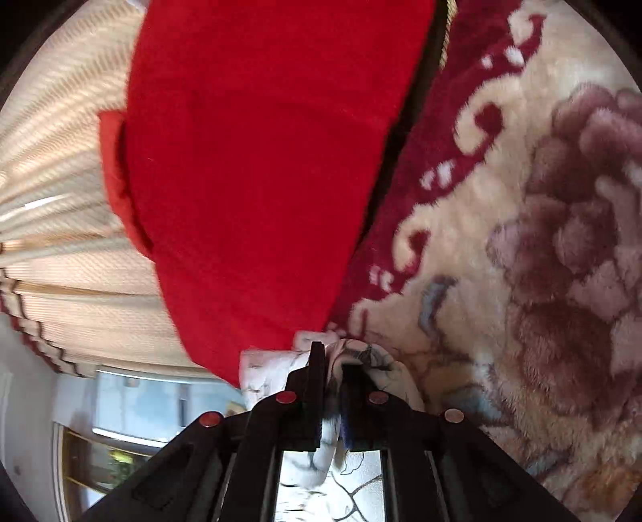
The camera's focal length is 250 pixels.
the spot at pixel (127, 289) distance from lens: 84.1 centimetres
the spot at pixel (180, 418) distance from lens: 116.1 centimetres
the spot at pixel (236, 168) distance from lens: 30.1 centimetres
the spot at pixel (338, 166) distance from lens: 24.5 centimetres
